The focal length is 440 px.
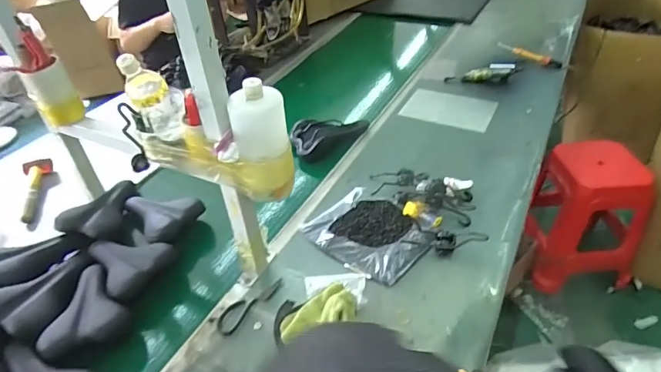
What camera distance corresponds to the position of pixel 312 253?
3.427 ft

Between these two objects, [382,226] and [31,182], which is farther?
[31,182]

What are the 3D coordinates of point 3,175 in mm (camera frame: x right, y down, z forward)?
(-983, -32, 1322)

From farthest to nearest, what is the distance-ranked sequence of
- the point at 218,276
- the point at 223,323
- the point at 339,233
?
the point at 218,276 → the point at 339,233 → the point at 223,323

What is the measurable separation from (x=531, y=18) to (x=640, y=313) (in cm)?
144.9

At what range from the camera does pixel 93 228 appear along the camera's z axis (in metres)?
1.08

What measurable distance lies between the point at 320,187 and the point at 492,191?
473 millimetres

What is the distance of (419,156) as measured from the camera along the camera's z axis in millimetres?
1316

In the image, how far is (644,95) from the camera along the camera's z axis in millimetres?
1950

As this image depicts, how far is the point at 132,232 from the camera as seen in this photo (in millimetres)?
1218

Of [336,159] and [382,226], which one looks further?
[336,159]

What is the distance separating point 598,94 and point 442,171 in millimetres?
1372

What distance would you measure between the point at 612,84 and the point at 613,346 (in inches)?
55.07

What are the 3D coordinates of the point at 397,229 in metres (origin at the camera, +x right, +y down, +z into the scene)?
(0.161, 0.103, 1.055)

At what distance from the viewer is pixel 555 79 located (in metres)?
1.64

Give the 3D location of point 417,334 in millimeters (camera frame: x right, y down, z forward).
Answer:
(171, 294, 873)

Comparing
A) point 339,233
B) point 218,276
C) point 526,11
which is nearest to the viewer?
point 339,233

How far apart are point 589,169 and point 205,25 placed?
58.60 inches

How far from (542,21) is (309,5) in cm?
114.9

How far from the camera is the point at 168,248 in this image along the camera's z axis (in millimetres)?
1007

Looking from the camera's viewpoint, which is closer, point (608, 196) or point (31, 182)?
point (31, 182)

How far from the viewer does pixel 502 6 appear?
2402 mm

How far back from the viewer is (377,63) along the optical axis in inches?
98.32
